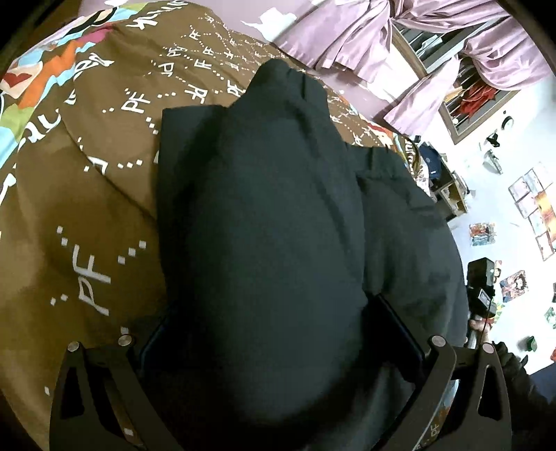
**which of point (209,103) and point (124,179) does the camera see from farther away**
point (209,103)

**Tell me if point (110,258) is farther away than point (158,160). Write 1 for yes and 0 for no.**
0

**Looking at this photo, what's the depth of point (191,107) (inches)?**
5.2

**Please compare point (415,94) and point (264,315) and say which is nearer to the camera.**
point (264,315)

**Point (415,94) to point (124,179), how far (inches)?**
53.6

